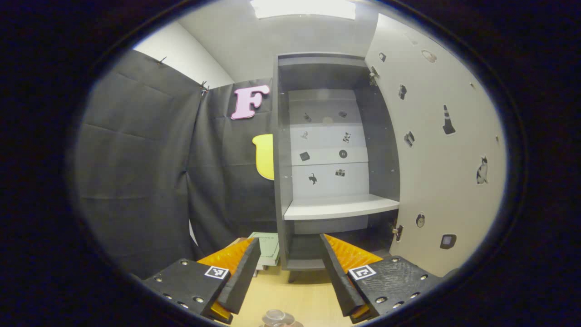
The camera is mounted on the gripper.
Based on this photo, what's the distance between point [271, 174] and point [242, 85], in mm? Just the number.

944

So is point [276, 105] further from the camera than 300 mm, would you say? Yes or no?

Yes

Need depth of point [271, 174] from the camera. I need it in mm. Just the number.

896

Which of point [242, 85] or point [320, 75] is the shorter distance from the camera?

point [320, 75]

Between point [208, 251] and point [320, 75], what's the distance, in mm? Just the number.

1601

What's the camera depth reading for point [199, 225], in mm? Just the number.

902

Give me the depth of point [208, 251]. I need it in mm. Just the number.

892

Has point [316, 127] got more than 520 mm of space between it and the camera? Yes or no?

Yes

